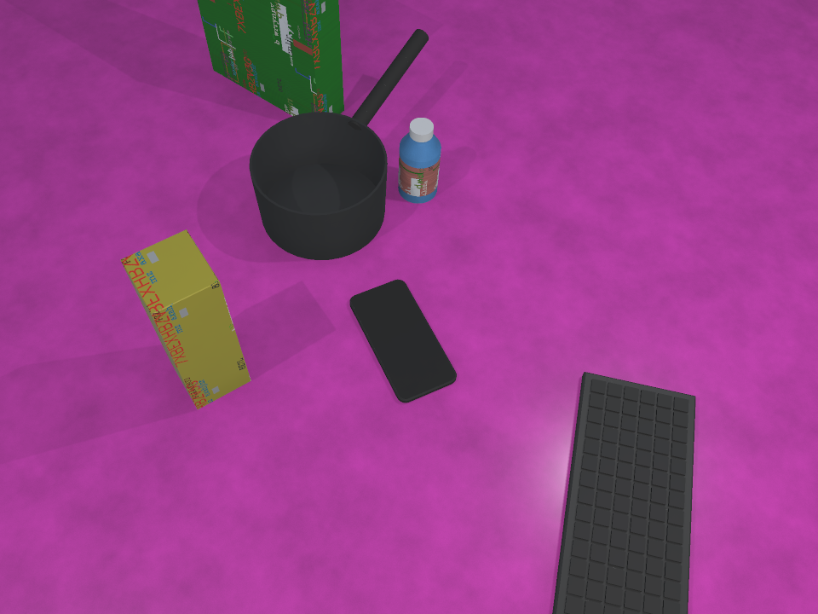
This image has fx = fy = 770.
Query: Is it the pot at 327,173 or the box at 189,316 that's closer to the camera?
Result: the box
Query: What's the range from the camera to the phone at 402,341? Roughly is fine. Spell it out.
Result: nine hundred nineteen millimetres
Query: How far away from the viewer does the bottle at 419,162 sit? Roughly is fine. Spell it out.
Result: nine hundred seventy-three millimetres
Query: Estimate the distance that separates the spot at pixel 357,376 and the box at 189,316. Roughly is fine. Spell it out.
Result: two hundred thirty-seven millimetres
